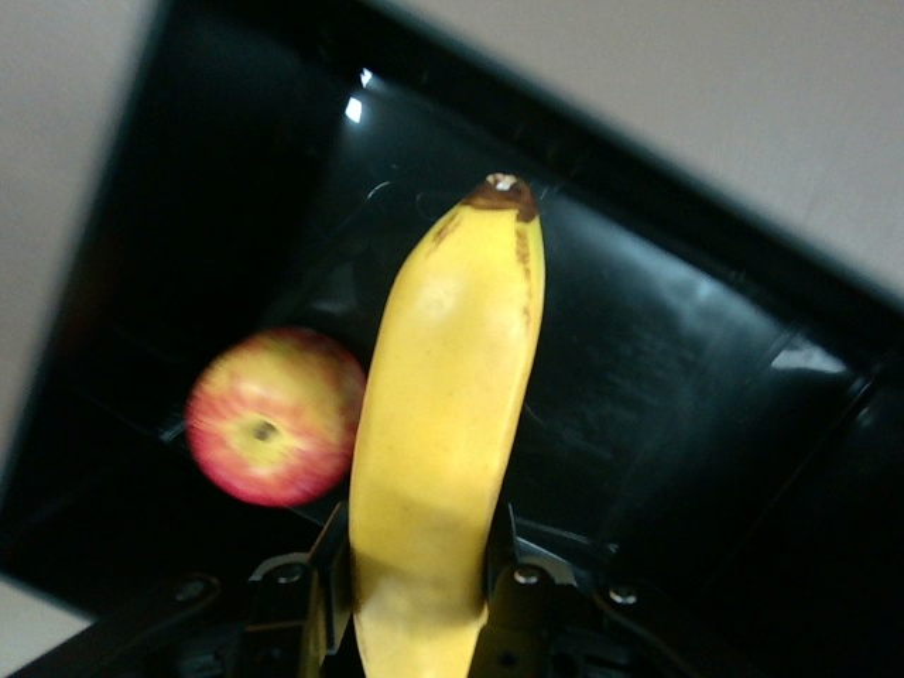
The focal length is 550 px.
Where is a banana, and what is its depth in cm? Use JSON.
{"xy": [459, 325], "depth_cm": 10.8}
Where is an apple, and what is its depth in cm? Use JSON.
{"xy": [274, 406], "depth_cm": 21.2}
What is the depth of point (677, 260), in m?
0.250
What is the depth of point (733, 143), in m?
0.236
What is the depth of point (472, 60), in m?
0.165
